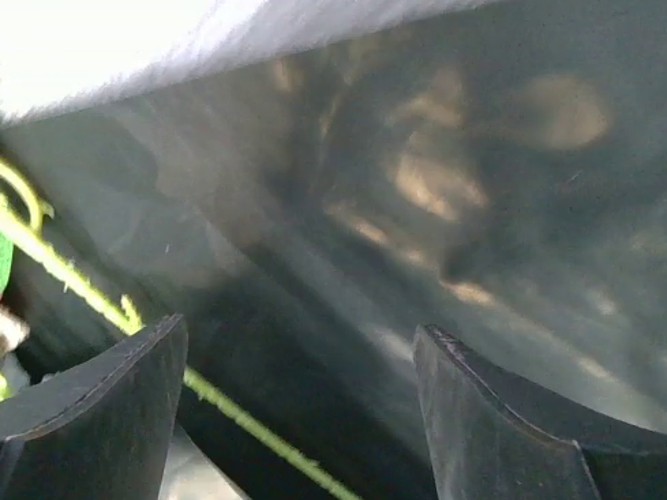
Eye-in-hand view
Straight-line distance, the point at x=247, y=45 to the point at x=104, y=243? (in mm) 97 mm
Where along the depth axis is the point at x=104, y=243, counting from the camera? (in mm) 199 mm
Could you check which is nearer to the camera, the point at x=326, y=269 or the point at x=413, y=131? the point at x=413, y=131
What's the depth to the point at x=351, y=224? (in mm) 168 mm
Is distance camera to the point at x=194, y=2 smaller than 300 mm? yes
Estimate, in the real 3D scene, the distance from the point at x=194, y=2 to the point at x=326, y=269. (in mm) 89 mm
How far does the point at x=216, y=128 lie from the point of view of this shot? (in mm) 165 mm
The point at x=247, y=45 is less than 300 mm from camera, true? yes
